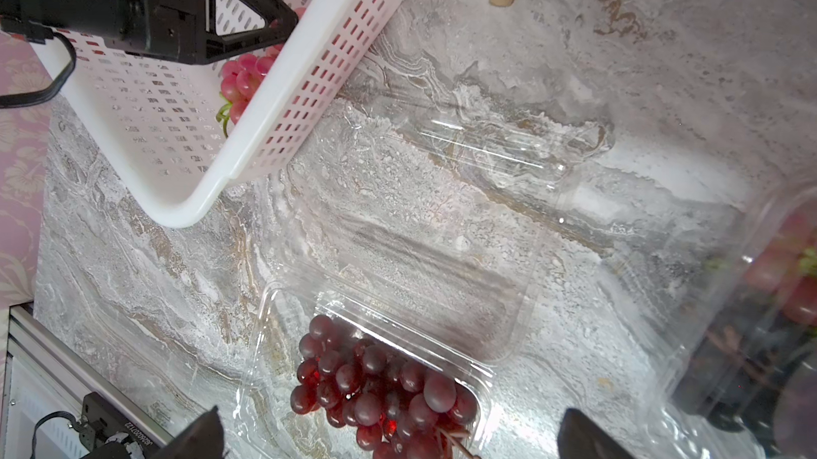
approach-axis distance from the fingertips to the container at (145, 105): 0.209 meters
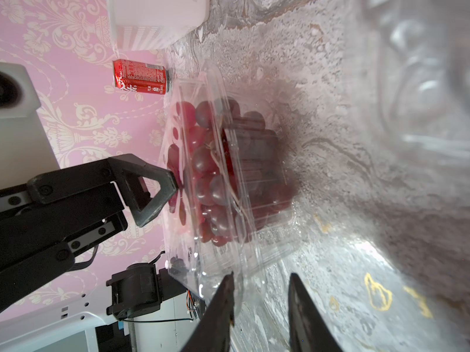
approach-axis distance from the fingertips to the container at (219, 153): 0.054 meters
